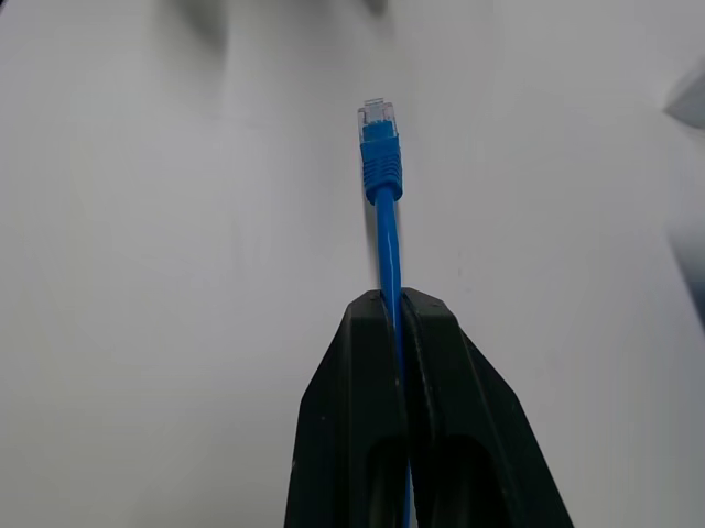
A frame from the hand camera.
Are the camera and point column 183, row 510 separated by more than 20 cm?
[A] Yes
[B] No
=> [B]
